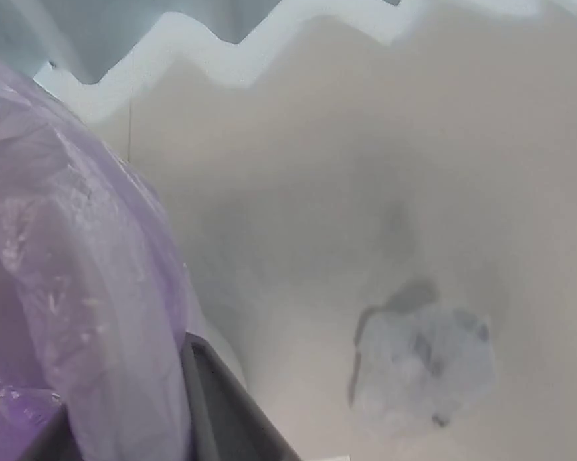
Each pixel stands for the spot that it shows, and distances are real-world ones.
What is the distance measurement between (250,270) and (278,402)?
0.384 feet

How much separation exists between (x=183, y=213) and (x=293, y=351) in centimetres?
17.0

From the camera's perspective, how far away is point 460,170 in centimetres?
34.9

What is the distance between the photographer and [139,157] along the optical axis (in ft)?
1.21

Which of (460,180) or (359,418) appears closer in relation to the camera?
(359,418)

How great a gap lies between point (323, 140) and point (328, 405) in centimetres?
24.9

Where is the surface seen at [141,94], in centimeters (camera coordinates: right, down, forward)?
(-18.3, -17.7, 39.7)

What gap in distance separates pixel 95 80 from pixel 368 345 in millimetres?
412

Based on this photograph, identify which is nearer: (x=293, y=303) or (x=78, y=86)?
(x=293, y=303)

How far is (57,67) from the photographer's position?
0.38m

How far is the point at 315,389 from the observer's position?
0.29 m

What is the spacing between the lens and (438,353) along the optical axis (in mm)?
231

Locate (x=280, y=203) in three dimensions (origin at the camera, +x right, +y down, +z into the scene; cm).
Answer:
(-0.7, -2.6, 34.4)

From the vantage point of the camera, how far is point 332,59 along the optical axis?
1.326ft

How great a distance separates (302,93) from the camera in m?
0.39

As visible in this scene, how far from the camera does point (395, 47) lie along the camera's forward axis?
0.41 meters

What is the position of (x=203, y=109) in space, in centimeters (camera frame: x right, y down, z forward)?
(-9.5, -14.3, 38.6)

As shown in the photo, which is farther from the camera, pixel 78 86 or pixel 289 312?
pixel 78 86

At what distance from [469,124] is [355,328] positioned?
0.24 meters

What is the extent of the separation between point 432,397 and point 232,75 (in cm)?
38.4

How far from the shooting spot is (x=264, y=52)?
1.352 feet
